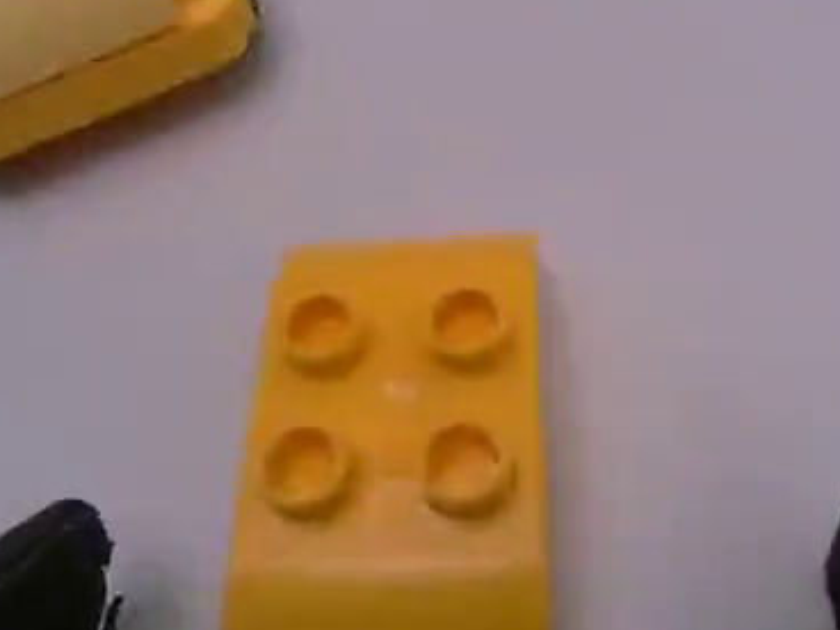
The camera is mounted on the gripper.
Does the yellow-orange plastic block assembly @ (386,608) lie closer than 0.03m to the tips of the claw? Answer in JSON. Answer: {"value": true}
